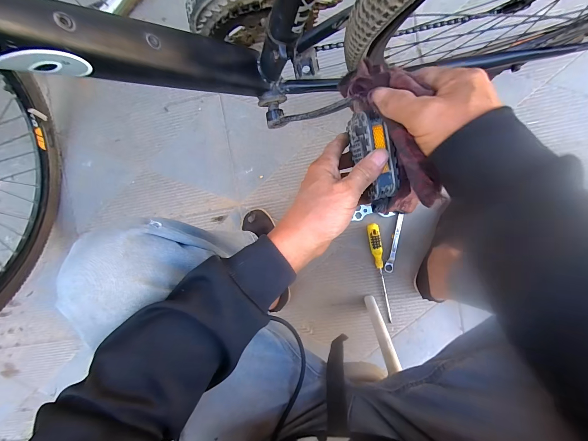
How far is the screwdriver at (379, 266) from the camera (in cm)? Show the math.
Edges: (371, 223), (390, 323)
True span parallel to the image plane ≈ 25.3 cm
Apparent span = √((390 − 371)² + (323 − 223)²) = 102 px
Focal length ≈ 260 px
Distance = focal length × true span ÷ apparent span = 260 × 25.3 ÷ 102 = 64.5 cm
